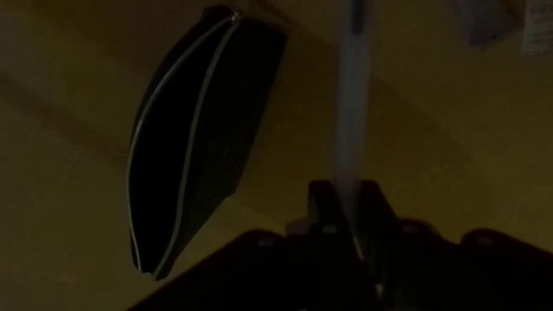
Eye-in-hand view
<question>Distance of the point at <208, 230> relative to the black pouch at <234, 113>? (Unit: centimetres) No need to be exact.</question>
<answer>roughly 22 cm</answer>
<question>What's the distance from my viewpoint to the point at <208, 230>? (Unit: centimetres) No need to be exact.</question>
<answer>roughly 47 cm</answer>
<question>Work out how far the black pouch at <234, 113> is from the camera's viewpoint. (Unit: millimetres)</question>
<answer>roughly 279 mm</answer>
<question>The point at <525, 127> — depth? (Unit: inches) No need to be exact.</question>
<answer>roughly 13 in</answer>
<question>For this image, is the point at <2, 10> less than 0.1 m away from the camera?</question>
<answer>no</answer>
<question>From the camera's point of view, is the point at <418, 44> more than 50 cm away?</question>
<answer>no</answer>
